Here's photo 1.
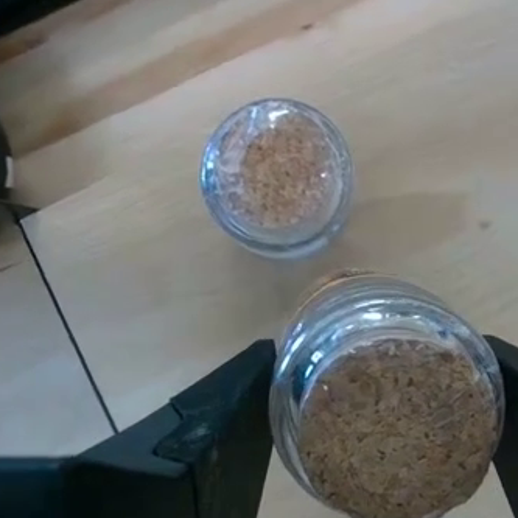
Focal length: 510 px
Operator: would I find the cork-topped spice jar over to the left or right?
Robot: right
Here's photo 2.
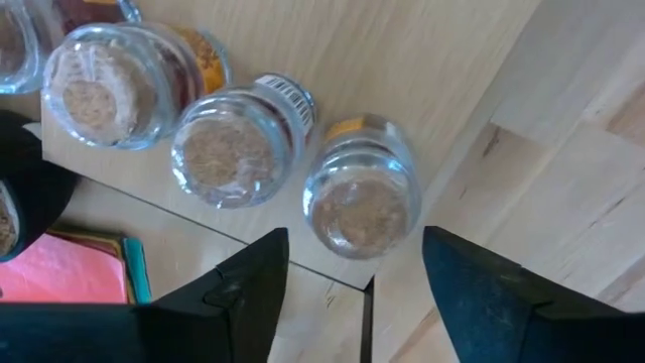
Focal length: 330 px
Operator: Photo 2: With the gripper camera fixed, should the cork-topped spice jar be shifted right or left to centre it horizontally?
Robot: right
